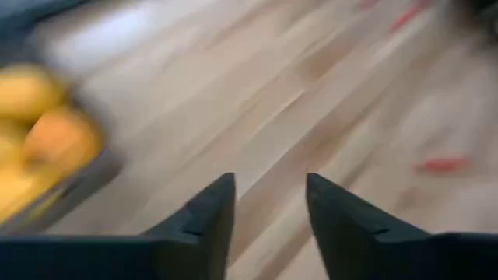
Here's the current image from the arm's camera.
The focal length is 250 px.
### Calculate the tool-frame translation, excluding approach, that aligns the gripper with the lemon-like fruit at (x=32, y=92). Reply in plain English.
Aiming the tool tip at the lemon-like fruit at (x=32, y=92) without moving forward requires 213mm to the left and 19mm up.

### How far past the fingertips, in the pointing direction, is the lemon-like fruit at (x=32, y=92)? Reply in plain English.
The gripper's remaining advance to be level with the lemon-like fruit at (x=32, y=92) is 136mm.

